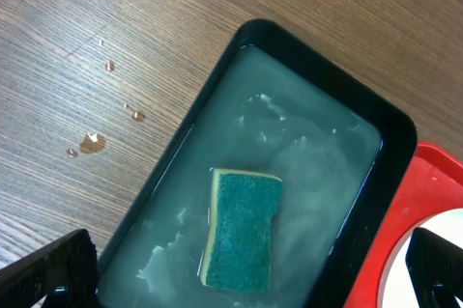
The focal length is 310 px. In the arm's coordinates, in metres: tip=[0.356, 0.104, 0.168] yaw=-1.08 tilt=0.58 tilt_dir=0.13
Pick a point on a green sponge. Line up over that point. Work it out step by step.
Green sponge: at (245, 197)
Going straight down, the gripper lands at: (202, 189)
Offset right in the image ≈ 0.031 m
Offset up in the image ≈ -0.003 m
Image right, in the arm's axes = (cos(yaw), sin(yaw)) = (cos(-1.08), sin(-1.08)) = (0.471, -0.882)
Image up, in the arm's axes = (-sin(yaw), cos(yaw)) = (0.882, 0.471)
Move = offset right * image right + offset up * image up = 0.031 * (0.471, -0.882) + (-0.003) * (0.882, 0.471) = (0.012, -0.029) m
Target = tip + move = (0.356, 0.104) + (0.012, -0.029) = (0.368, 0.075) m
Distance to move = sqrt(0.012^2 + (-0.029)^2) = 0.031 m
Lined up before the move (within 0.02 m)? 0.031 >= 0.02, so no
